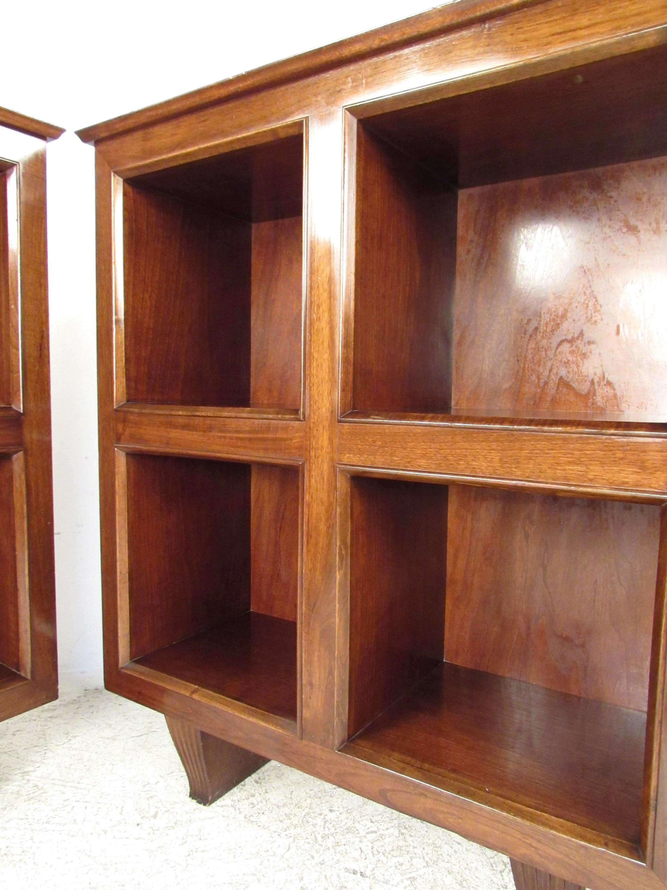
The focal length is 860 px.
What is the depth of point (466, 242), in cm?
121.2
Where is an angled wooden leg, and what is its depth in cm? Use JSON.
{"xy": [211, 761], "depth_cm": 122.5}
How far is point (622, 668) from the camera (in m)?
1.117
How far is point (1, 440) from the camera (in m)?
1.189
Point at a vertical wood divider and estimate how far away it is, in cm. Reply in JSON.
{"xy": [319, 424], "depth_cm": 101.8}
